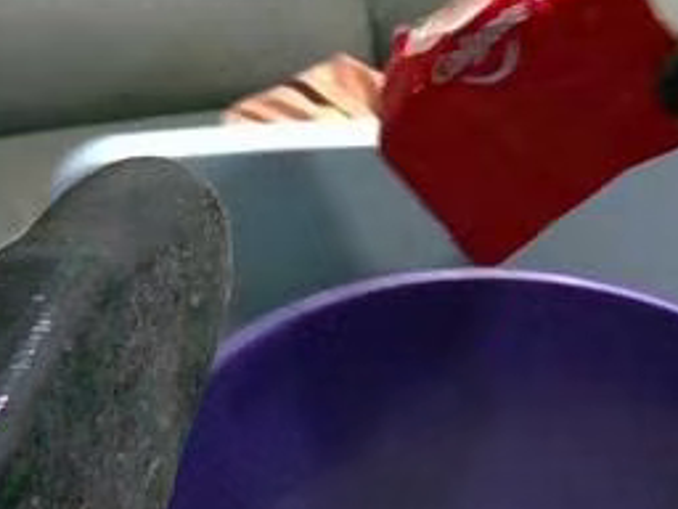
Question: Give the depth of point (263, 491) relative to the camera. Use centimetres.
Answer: About 48.6cm.

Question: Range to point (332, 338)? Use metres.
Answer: About 0.475m.

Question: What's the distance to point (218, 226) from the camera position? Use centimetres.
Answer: About 10.1cm.

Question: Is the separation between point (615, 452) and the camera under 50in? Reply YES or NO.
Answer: YES.

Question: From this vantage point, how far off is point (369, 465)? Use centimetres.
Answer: About 51.7cm.

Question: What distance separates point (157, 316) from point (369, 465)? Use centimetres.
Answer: About 44.3cm.

